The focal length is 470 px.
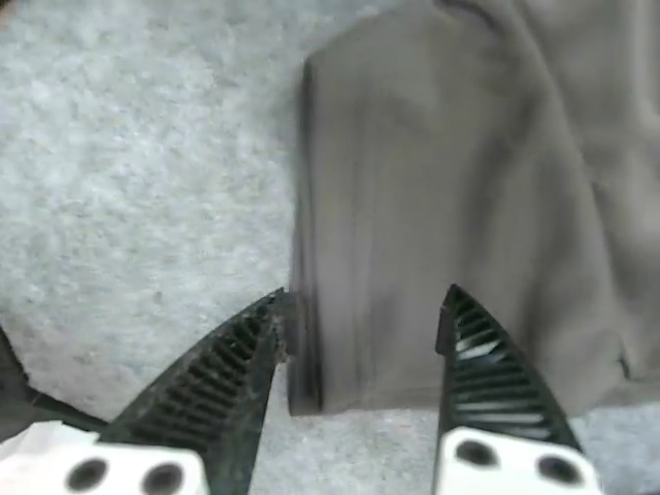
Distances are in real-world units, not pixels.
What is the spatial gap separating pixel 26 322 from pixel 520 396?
141mm

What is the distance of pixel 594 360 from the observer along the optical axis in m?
0.154

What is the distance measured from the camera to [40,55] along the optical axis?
11.7 cm

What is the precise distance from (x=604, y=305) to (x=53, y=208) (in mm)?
168

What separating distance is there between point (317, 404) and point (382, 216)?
7.1 centimetres

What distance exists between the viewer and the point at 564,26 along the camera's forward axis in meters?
0.121

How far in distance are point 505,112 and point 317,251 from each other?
0.066 metres

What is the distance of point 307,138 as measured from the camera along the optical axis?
0.129 metres

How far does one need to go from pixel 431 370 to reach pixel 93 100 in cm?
13.0

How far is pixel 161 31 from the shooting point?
0.117 meters

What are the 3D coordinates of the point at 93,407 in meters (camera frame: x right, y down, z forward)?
(-0.078, 0.056, 0.158)

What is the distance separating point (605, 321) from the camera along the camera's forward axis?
150 millimetres

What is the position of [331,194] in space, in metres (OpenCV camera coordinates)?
(0.002, -0.013, 0.135)

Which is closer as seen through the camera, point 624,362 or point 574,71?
point 574,71

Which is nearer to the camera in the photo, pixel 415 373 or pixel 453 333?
pixel 453 333

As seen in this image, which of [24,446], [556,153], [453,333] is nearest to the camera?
[453,333]

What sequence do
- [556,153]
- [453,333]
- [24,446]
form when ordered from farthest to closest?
[24,446], [556,153], [453,333]

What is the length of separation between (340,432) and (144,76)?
0.132 metres

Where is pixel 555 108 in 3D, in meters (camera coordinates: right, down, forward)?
(0.063, -0.036, 0.129)

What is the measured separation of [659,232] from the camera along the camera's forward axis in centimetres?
14.1

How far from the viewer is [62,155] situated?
0.127m

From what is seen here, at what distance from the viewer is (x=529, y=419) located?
8.3 centimetres

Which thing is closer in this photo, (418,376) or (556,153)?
(556,153)
